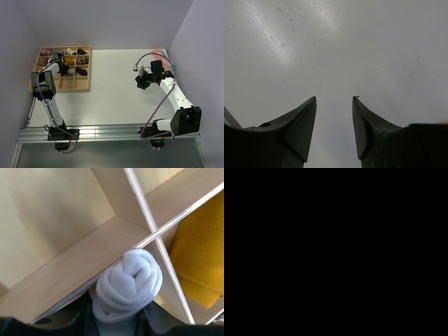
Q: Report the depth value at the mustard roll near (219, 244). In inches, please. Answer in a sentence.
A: The scene depth at the mustard roll near (219, 244) is 4.8 in.
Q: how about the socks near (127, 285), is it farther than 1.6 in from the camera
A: Yes.
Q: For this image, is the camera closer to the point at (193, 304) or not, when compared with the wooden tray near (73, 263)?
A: No.
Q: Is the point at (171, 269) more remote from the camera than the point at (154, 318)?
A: Yes.
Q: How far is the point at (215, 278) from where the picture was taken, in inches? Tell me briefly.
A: The point at (215, 278) is at a depth of 4.9 in.
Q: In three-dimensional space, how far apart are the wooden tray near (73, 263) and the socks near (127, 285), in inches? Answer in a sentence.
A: Measured in 3D, the distance from the wooden tray near (73, 263) to the socks near (127, 285) is 1.5 in.
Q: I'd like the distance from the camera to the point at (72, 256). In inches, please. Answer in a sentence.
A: The point at (72, 256) lies at roughly 4.7 in from the camera.
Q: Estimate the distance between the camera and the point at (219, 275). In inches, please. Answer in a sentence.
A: The point at (219, 275) lies at roughly 4.9 in from the camera.
